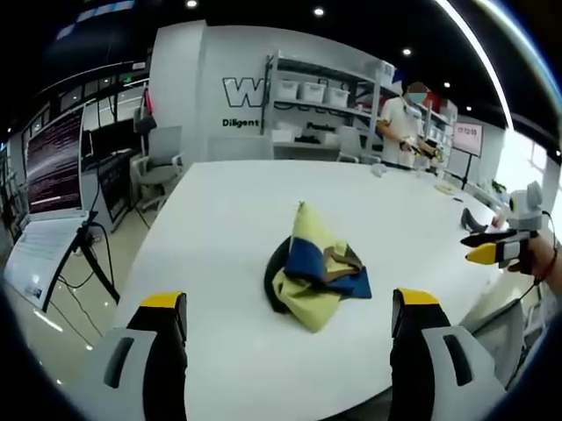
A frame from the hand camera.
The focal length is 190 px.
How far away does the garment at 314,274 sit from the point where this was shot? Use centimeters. 27.1 cm.
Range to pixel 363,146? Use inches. 102.0 in.
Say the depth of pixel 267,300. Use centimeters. 30.0 cm.
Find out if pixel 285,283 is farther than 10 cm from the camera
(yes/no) Yes.
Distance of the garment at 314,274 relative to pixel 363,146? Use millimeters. 2819 mm.
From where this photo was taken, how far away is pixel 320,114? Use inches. 106.9 in.
